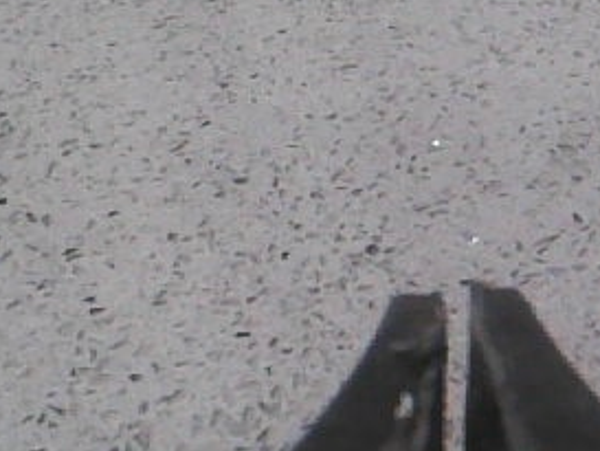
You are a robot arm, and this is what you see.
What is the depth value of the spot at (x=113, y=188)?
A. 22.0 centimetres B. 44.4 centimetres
A
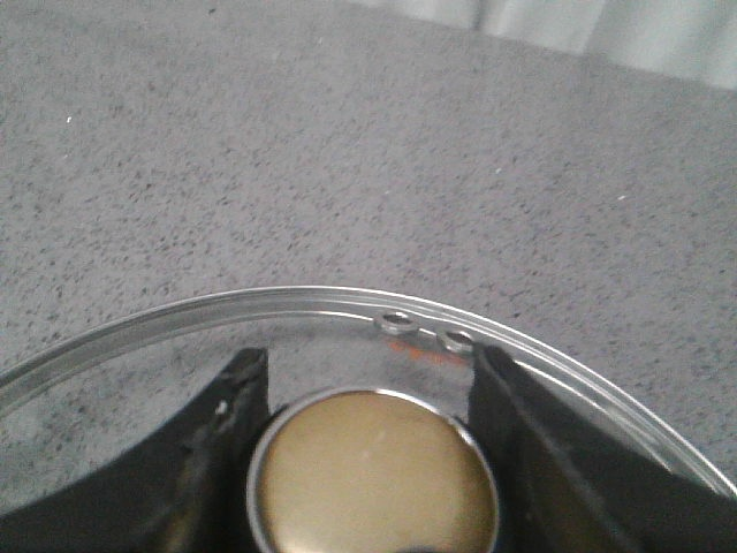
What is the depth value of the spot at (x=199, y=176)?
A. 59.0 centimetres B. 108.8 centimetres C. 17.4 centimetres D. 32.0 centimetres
D
